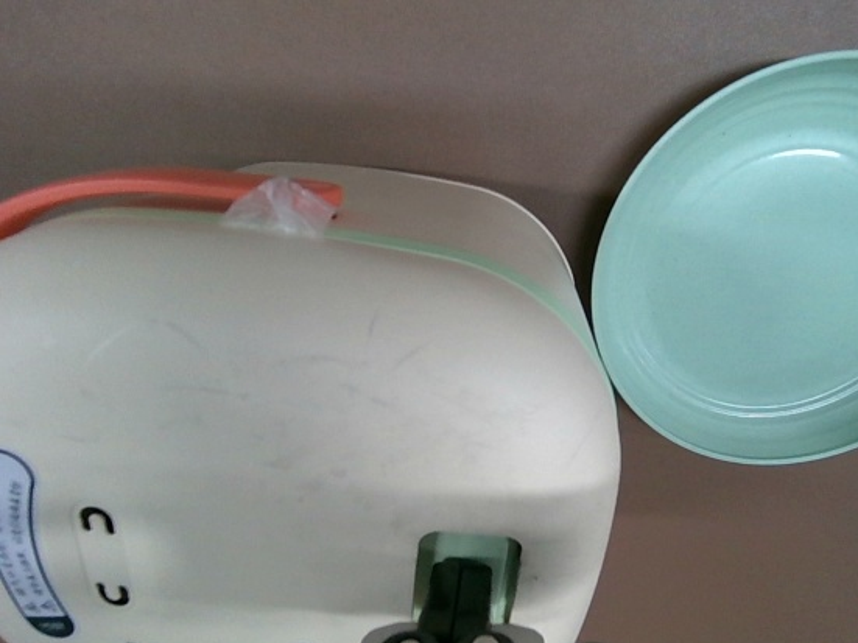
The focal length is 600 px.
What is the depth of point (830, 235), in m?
0.288
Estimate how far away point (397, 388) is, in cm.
13.2
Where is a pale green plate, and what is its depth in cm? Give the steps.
Position in the image: (794, 295)
Opposite edges: (794, 59), (794, 461)
Span in pixels = 461 - 59 = 402 px
Physical span: about 19.8 cm
Depth = focal length * physical span / span in pixels = 600 * 19.8 / 402 = 29.6 cm
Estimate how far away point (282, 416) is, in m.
0.134
